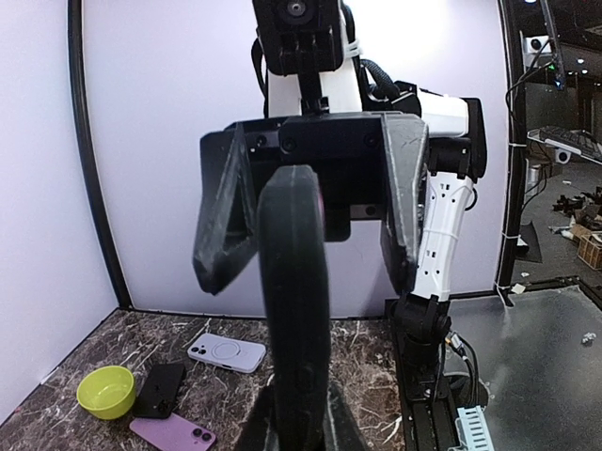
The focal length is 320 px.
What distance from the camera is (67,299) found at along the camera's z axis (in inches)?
25.25

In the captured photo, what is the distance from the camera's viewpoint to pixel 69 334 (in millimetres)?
627

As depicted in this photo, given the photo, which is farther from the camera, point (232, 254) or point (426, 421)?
point (426, 421)

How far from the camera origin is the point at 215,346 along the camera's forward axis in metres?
0.61

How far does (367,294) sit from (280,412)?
705mm

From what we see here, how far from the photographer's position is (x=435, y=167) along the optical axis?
0.45 m

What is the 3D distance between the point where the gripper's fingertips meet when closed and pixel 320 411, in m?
0.03

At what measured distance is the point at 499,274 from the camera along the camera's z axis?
2.119 ft

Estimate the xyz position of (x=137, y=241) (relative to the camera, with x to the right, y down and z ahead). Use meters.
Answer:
(-0.414, 0.038, 0.792)

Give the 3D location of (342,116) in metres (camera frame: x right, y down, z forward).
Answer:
(0.024, -0.054, 0.151)

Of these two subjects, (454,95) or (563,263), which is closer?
(454,95)

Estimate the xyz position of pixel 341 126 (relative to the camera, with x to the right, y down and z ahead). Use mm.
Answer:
(23, -48, 148)

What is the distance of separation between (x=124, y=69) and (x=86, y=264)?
1.650 ft

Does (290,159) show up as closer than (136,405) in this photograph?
Yes

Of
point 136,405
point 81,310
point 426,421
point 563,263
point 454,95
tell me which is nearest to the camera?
point 426,421

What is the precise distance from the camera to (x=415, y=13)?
1.680ft

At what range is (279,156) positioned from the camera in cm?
15.9

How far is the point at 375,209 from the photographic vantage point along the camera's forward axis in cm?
16.9

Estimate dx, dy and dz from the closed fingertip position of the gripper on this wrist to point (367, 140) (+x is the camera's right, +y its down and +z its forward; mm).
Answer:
(33, -95, 56)

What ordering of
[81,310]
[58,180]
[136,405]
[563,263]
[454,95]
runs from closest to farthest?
1. [136,405]
2. [454,95]
3. [58,180]
4. [81,310]
5. [563,263]

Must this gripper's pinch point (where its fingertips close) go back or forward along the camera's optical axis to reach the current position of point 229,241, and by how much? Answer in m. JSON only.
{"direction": "forward", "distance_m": 0.020}

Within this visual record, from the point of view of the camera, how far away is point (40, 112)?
0.56 metres

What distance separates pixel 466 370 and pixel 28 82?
1075mm

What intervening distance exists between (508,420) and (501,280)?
1.253 feet

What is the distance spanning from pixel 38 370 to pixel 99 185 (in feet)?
1.64

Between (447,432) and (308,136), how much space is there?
45.0 centimetres

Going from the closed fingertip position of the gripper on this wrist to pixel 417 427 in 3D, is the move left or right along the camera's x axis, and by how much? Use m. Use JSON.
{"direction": "right", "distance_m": 0.176}
